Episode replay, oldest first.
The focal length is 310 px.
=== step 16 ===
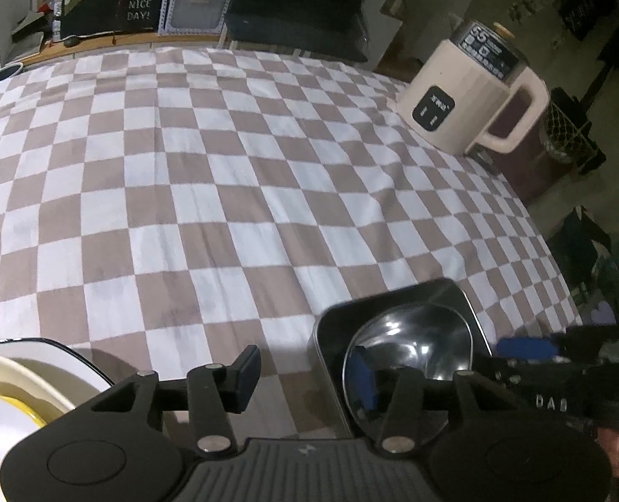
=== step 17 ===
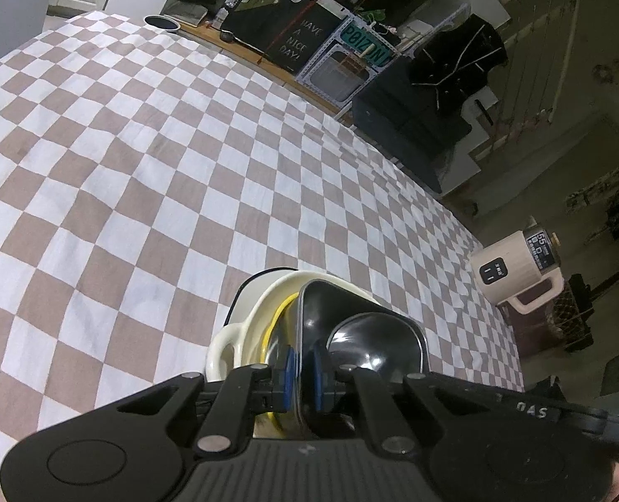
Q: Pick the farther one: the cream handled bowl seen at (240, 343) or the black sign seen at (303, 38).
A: the black sign
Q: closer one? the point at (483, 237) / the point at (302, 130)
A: the point at (302, 130)
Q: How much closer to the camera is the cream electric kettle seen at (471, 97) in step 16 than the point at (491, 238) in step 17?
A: 93.3in
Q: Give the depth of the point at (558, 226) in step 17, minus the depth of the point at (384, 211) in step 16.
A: 69.4in
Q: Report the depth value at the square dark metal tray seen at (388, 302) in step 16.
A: 7.4in
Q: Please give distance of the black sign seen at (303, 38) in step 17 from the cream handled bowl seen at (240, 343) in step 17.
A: 80.5in
